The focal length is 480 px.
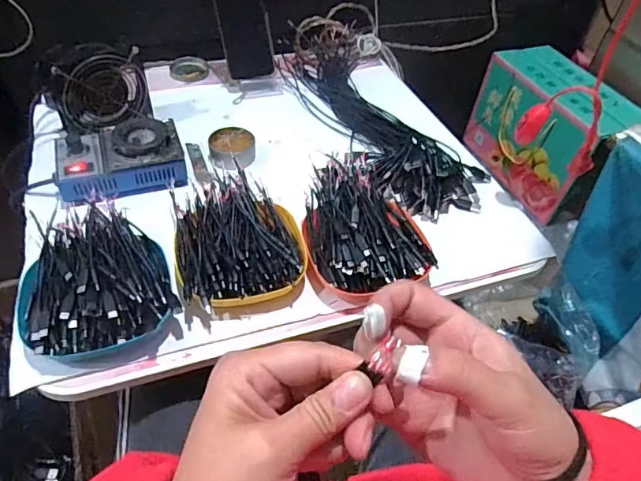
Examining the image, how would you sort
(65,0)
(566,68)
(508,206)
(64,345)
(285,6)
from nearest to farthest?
(64,345)
(508,206)
(65,0)
(285,6)
(566,68)

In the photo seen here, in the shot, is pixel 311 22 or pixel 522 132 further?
pixel 311 22

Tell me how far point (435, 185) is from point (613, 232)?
372mm

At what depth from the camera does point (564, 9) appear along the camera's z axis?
1.001 meters

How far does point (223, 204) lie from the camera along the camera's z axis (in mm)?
536

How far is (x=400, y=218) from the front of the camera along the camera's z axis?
1.825ft

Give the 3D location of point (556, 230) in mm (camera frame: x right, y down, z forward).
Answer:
(515, -22, 1043)

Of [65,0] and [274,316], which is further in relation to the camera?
[65,0]

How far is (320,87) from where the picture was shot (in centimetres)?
80.8

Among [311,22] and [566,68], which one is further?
[566,68]

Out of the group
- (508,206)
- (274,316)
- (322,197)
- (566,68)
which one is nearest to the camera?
(274,316)

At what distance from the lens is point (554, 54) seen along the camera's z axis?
1040 millimetres

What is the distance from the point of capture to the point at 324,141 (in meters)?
0.714

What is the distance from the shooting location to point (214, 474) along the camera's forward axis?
0.204 m

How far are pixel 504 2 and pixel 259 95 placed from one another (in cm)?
61.9

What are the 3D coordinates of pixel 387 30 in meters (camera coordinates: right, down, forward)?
(0.135, -0.422, 0.959)

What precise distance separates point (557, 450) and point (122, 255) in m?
0.412

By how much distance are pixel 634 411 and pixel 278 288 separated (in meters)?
0.426

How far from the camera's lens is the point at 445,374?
0.706 ft

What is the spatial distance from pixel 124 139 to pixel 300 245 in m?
0.266

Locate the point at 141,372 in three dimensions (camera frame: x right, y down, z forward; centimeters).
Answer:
(-17.1, 12.6, 45.6)

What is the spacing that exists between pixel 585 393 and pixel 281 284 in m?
0.733

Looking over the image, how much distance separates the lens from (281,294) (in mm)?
490
